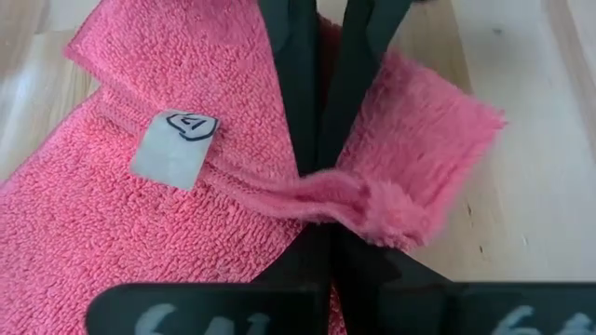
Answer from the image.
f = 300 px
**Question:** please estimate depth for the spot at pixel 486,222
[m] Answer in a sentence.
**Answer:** The camera sees the spot at pixel 486,222 at a depth of 0.097 m.

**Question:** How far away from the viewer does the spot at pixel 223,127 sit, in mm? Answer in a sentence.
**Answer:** In camera coordinates, the spot at pixel 223,127 has a depth of 117 mm.

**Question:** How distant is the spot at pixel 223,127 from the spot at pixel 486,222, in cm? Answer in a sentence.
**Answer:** The Euclidean distance from the spot at pixel 486,222 to the spot at pixel 223,127 measures 9.9 cm.

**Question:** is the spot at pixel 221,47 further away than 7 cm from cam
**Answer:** Yes.

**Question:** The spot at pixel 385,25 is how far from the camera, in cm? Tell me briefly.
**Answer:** The depth of the spot at pixel 385,25 is 7.0 cm.

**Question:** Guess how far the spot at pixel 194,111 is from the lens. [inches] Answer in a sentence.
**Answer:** The distance between the lens and the spot at pixel 194,111 is 4.7 in.

